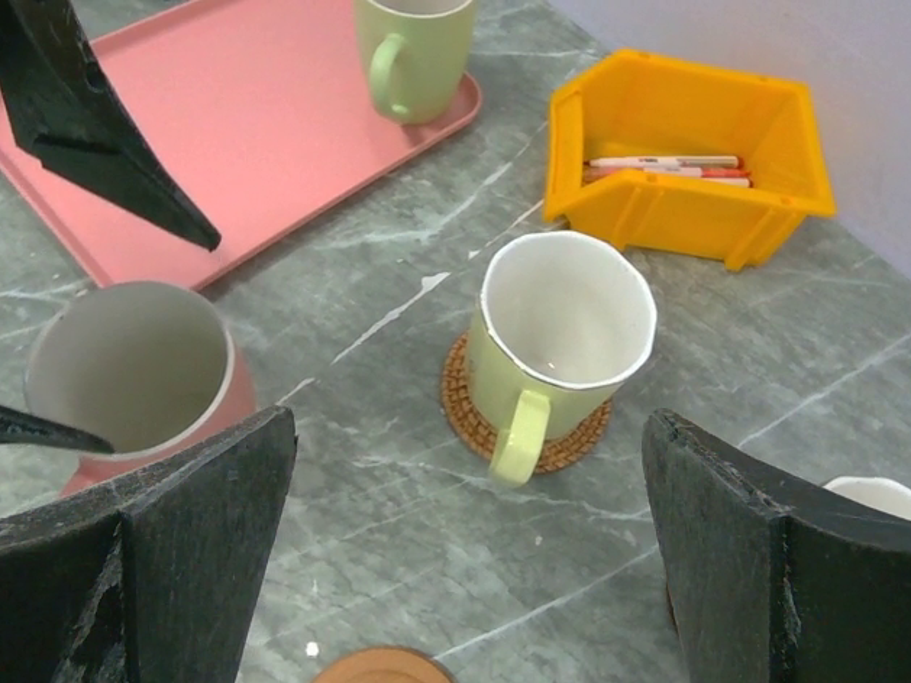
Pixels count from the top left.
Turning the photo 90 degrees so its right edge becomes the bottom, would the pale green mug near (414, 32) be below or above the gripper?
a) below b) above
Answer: b)
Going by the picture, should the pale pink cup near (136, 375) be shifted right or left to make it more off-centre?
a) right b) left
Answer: b)
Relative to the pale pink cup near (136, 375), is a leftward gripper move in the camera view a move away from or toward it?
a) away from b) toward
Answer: b)
